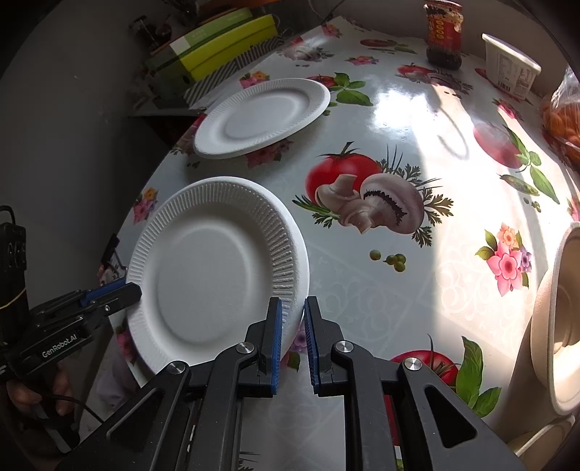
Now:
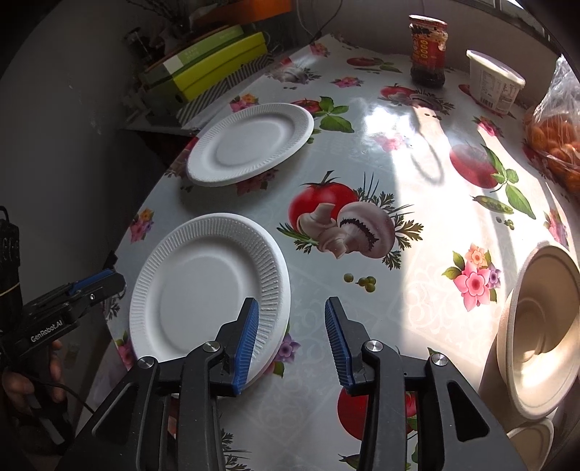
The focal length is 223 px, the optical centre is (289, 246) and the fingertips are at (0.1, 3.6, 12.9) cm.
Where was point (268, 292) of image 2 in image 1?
[282, 273]
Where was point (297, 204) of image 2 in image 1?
[314, 176]
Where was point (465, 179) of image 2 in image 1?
[490, 157]
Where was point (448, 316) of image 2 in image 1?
[482, 301]
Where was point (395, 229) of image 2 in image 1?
[424, 203]
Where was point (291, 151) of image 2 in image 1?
[306, 121]
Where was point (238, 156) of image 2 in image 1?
[248, 129]
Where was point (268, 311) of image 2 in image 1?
[282, 296]
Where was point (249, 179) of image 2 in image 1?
[261, 150]
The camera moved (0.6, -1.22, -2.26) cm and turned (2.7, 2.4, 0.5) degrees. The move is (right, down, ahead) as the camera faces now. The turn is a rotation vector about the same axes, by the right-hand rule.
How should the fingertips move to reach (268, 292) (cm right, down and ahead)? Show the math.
Same point in image 1: (282, 273)
Lens distortion: too large to triangulate
Estimated depth ≈ 17.0 cm
Right of the camera = (x - centre x) * depth / focal length = (268 - 289) * 17.0 / 223 = -1.6 cm
Down from the camera = (y - centre y) * depth / focal length = (292 - 246) * 17.0 / 223 = 3.5 cm
Offset = (right, down, depth) - fingertips = (-1.6, 3.5, 17.0) - (0.1, 3.6, 12.9) = (-1.7, -0.1, 4.1) cm
Would the fingertips close on that exact spot? no
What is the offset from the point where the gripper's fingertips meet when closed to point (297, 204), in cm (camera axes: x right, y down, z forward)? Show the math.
Same point in image 1: (314, 176)
Lens distortion: too large to triangulate
Estimated depth ≈ 20.9 cm
Right of the camera = (x - centre x) * depth / focal length = (297 - 289) * 20.9 / 223 = 0.7 cm
Down from the camera = (y - centre y) * depth / focal length = (204 - 246) * 20.9 / 223 = -3.9 cm
Offset = (right, down, depth) - fingertips = (0.7, -3.9, 20.9) - (0.1, 3.6, 12.9) = (0.6, -7.5, 8.0) cm
Would the fingertips close on that exact spot? no
